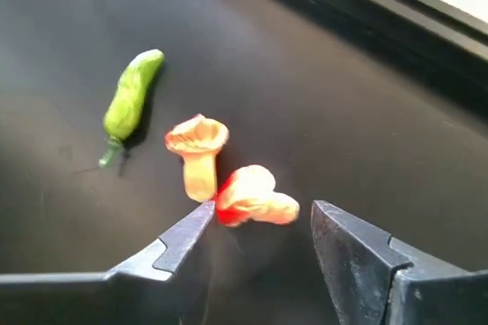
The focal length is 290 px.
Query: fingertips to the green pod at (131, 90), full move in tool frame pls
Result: 2.6 inches to the left, 1.5 inches up, 2.1 inches forward
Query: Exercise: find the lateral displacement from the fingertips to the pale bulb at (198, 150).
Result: 1.2 inches to the left
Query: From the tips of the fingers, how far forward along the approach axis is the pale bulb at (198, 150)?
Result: 0.9 inches
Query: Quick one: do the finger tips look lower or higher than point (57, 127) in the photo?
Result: lower
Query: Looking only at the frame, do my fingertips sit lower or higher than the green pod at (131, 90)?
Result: lower
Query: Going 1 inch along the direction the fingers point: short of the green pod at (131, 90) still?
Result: yes
